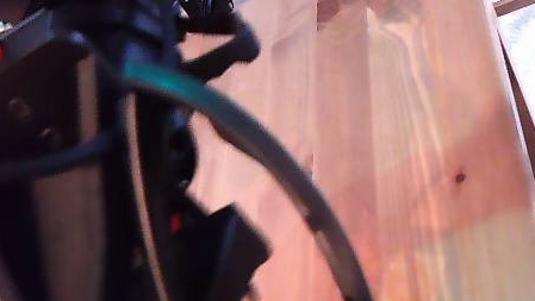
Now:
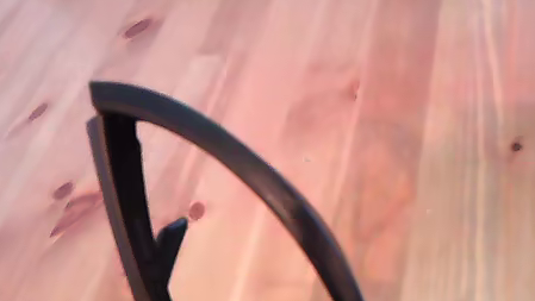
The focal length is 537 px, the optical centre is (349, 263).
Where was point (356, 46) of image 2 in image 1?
[304, 123]
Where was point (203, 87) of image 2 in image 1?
hidden
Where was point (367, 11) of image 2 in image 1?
[307, 85]
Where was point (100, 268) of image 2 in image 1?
out of view
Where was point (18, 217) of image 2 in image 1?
out of view
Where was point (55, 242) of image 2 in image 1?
out of view
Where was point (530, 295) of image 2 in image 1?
out of view
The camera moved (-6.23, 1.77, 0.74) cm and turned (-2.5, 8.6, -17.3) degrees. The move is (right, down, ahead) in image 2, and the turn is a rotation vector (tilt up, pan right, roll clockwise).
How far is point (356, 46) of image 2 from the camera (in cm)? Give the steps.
In image 1: (304, 123)
Lens distortion: small
With the camera's turn undone = (304, 123) rotated by (2.5, -8.6, 17.3) degrees = (271, 76)
Parallax in x = 271 − 356 = -85 px
Pixels from centre = 271 − 349 = -78 px
Depth = (focal length × move right − pixels from centre × move ahead) ÷ parallax = (537 × (-6.23) − (-78) × 0.74) ÷ (-85) = (-3345.51 − (-57.72)) ÷ (-85) = -3287.79 ÷ (-85) = 38.7 cm
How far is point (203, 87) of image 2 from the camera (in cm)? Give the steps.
In image 1: hidden, so can't triangulate
Estimated depth ≈ 40.2 cm
